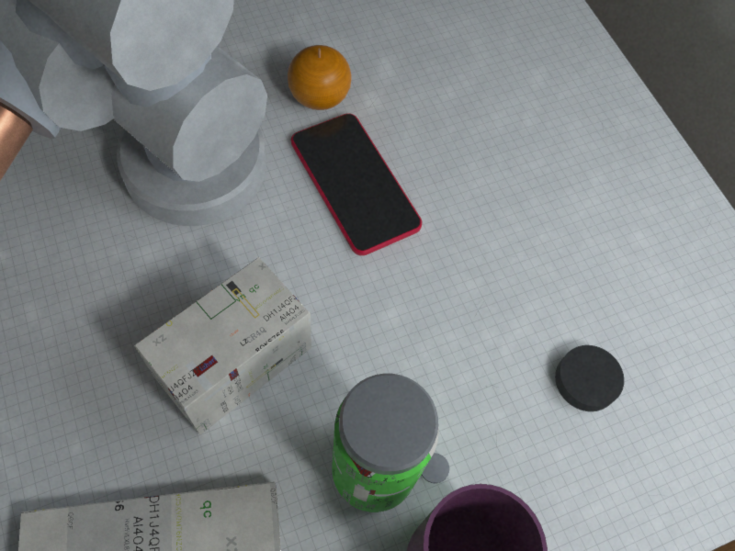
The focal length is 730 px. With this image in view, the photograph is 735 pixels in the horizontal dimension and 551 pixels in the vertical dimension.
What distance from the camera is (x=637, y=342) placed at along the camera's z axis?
655mm

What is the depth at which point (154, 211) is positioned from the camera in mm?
667

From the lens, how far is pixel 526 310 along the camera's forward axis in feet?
2.174

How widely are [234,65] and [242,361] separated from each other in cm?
23.2

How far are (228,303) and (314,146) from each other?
0.725ft

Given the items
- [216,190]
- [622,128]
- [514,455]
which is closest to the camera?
[514,455]

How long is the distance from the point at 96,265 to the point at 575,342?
43.4cm

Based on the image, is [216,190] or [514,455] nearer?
[514,455]

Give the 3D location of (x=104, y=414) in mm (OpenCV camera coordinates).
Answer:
(-216, 114, 600)

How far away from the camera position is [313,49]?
712 mm

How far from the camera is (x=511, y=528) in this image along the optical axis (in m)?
0.524

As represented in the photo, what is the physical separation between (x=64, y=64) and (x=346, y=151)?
0.914ft

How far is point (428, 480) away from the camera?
0.589 metres

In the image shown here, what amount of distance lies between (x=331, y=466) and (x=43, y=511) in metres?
0.218

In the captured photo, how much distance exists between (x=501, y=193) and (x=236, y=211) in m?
0.257

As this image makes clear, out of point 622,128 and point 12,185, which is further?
point 622,128

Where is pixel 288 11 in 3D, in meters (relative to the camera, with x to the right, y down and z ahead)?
(-0.088, -0.292, 0.809)

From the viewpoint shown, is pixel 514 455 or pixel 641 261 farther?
pixel 641 261

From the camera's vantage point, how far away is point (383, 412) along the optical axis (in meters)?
0.458

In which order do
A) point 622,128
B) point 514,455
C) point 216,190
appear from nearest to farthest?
1. point 514,455
2. point 216,190
3. point 622,128

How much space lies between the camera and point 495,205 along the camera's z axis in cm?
71.1

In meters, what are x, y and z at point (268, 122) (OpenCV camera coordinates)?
(-0.100, -0.155, 0.740)

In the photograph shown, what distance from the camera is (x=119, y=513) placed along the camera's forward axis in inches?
21.53
